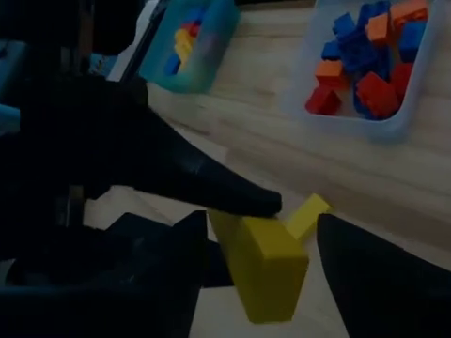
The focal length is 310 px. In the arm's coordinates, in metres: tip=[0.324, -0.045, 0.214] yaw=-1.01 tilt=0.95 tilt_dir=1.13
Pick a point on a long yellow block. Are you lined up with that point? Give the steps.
Long yellow block: at (261, 261)
Spot straight below the gripper: (267, 223)
Offset right in the image ≈ 0.005 m
Offset up in the image ≈ -0.014 m
Image right, in the arm's axes = (cos(yaw), sin(yaw)) = (cos(-1.01), sin(-1.01)) = (0.532, -0.847)
Image up, in the arm's axes = (-sin(yaw), cos(yaw)) = (0.847, 0.532)
Move = offset right × image right + offset up × image up = 0.005 × (0.532, -0.847) + (-0.014) × (0.847, 0.532) = (-0.009, -0.012) m
Target = tip + move = (0.324, -0.045) + (-0.009, -0.012) = (0.315, -0.057) m
Distance to move = √((-0.009)² + (-0.012)²) = 0.015 m
Lined up (within 0.02 m)? 0.015 < 0.02, so yes
